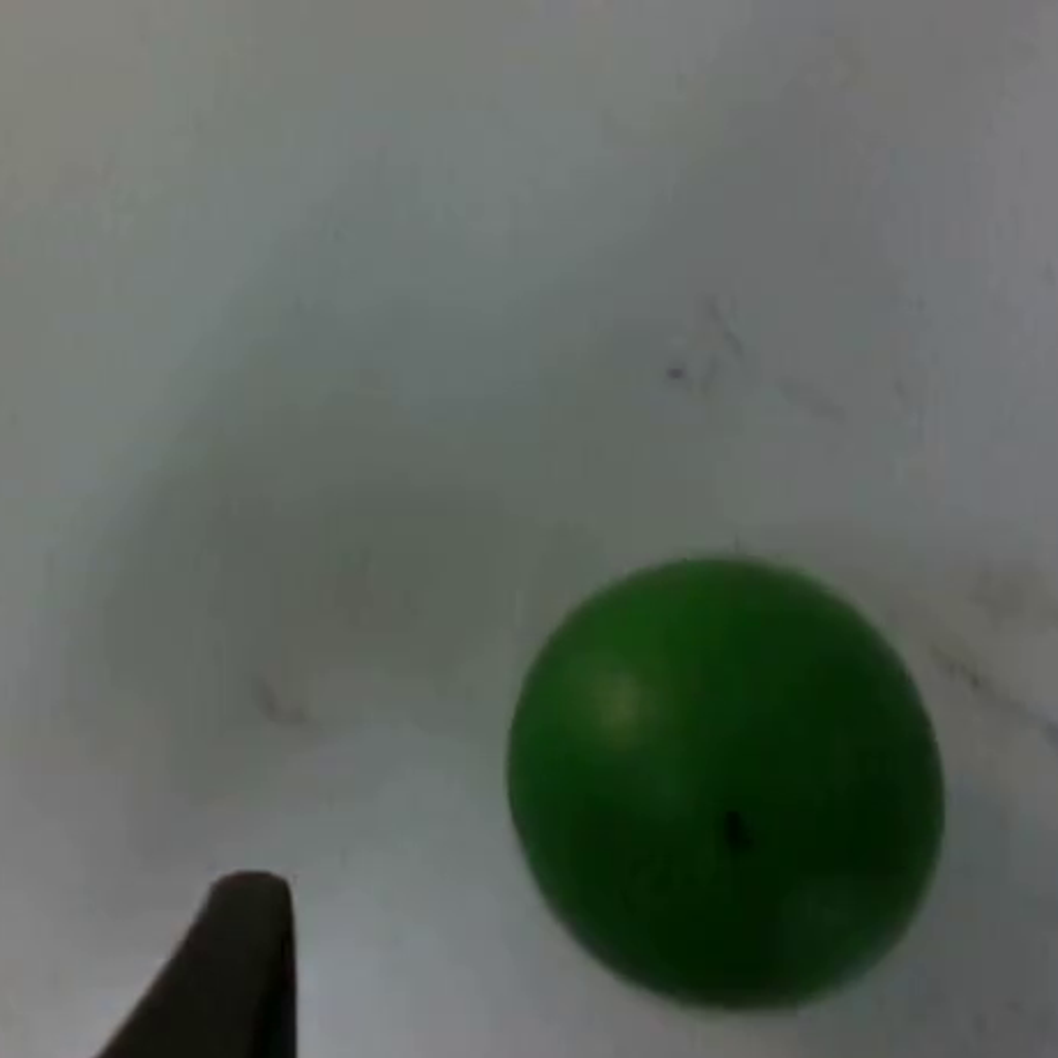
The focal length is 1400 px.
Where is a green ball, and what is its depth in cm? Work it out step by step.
Pixel: (727, 784)
Endpoints: (724, 561), (724, 1003)
Size in the image = 1003 − 561 = 442 px
Real size ≈ 4.4 cm
Depth = focal length × real size ÷ size in the image = 1400 × 4.4 ÷ 442 = 13.9 cm
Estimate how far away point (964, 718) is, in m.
0.18
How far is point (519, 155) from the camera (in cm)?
17.7
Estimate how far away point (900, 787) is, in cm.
13.9
